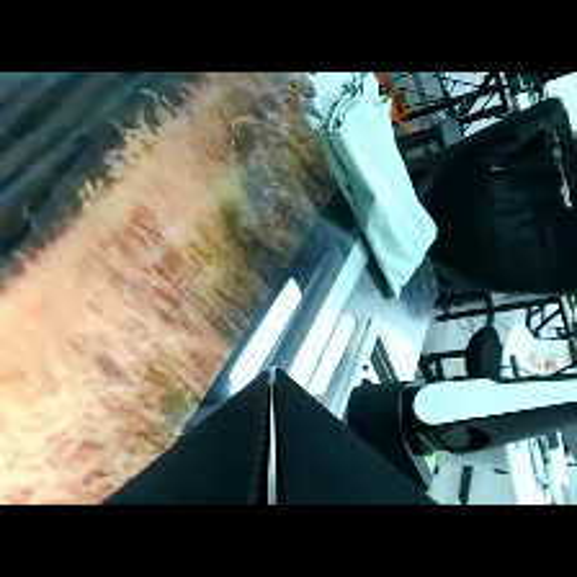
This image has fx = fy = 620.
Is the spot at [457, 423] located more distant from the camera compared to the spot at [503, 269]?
no
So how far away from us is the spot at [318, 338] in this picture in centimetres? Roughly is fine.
78
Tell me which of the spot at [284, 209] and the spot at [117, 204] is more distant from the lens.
spot at [284, 209]
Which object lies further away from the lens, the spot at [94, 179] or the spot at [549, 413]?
spot at [549, 413]
